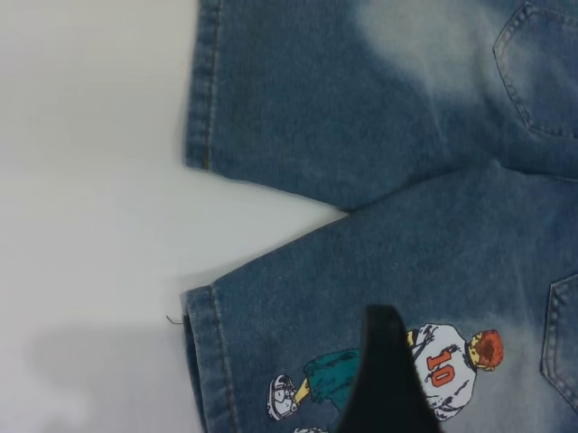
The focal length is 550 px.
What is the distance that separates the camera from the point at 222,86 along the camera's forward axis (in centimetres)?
37.1

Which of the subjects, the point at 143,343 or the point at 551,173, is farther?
the point at 551,173

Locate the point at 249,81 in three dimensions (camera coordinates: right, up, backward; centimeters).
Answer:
(-3.1, 9.7, -37.6)

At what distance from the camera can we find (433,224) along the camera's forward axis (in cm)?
38.2

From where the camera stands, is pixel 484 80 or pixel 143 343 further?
pixel 484 80

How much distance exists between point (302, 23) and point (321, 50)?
24mm

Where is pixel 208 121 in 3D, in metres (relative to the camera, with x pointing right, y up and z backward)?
(-0.057, 0.067, -0.363)

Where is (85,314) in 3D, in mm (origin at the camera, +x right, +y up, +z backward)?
(-120, -52, -320)

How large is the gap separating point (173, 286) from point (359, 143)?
0.525 feet

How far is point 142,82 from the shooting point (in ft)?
1.177

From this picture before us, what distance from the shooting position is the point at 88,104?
0.346 metres

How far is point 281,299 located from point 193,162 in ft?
0.342

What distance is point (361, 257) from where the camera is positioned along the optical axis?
1.208ft

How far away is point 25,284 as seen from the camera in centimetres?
31.5

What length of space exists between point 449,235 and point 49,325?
10.19 inches

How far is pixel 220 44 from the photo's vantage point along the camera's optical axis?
0.377 m

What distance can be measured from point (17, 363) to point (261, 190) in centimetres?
17.3

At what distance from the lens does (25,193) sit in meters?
0.325

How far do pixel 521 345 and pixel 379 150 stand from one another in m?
0.169

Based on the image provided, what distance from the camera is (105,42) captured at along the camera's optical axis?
35.8cm
